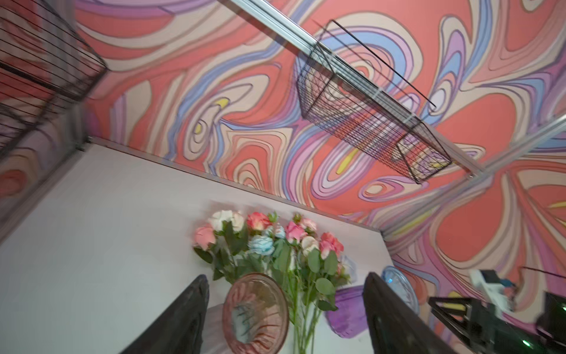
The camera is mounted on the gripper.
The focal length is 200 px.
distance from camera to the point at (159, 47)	430 mm
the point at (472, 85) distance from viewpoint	540 mm
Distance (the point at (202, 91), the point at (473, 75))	711 mm
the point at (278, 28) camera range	405 mm
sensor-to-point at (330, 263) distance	542 mm
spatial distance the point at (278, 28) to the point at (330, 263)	544 mm
